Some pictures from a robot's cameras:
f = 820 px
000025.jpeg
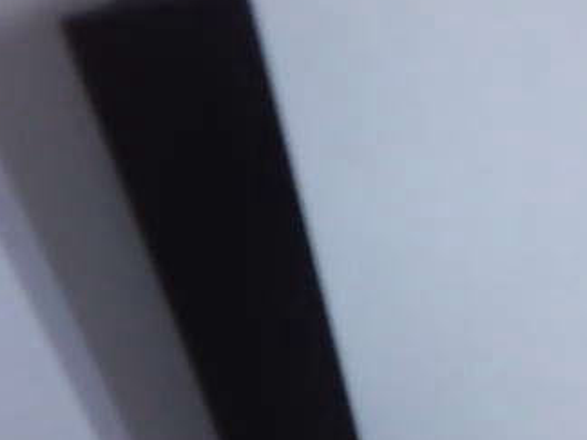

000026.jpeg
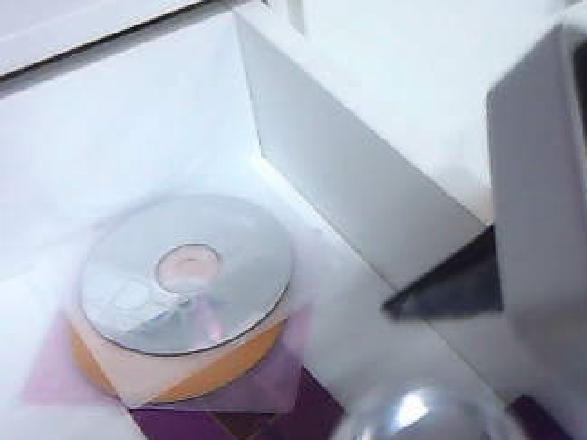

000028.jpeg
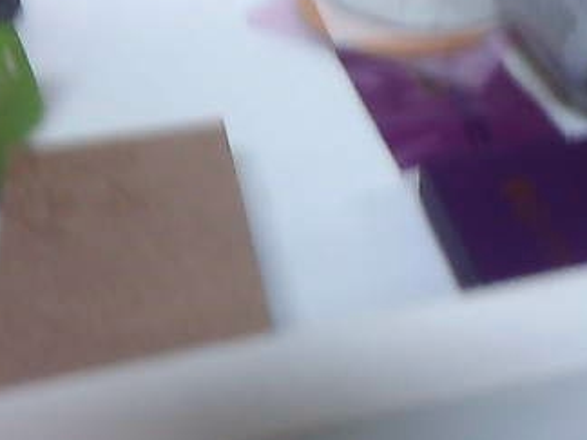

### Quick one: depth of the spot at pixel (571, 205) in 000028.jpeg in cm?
29.6 cm.

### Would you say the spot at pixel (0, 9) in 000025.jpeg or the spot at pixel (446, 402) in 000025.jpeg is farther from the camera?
The spot at pixel (446, 402) in 000025.jpeg.

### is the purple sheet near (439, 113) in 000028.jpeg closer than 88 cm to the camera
Yes.

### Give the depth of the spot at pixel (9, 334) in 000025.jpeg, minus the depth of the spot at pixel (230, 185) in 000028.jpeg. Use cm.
-21.3 cm.

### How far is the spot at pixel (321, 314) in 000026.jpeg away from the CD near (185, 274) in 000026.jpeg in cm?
8.3 cm.

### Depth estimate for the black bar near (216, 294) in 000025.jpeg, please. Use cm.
8.5 cm.

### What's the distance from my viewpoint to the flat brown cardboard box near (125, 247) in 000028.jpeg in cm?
28.9 cm.

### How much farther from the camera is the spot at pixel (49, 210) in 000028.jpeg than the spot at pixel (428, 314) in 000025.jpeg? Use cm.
20.5 cm.

